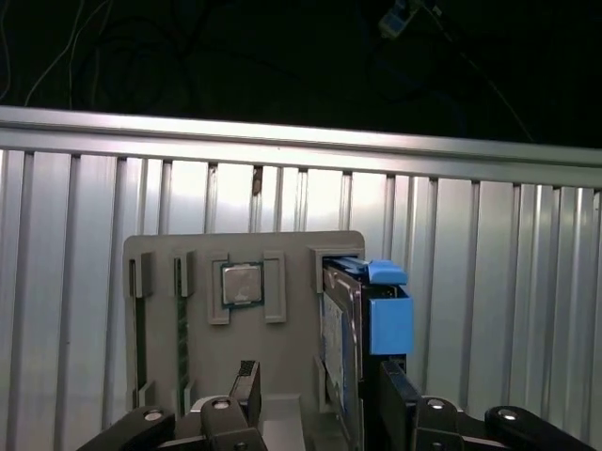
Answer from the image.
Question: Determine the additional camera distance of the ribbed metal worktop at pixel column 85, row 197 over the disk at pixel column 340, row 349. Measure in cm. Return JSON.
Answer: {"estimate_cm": 9.9}

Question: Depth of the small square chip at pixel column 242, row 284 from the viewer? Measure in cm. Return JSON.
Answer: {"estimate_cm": 31.2}

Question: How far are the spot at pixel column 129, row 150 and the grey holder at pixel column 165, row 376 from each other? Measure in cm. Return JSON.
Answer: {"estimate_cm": 19.8}

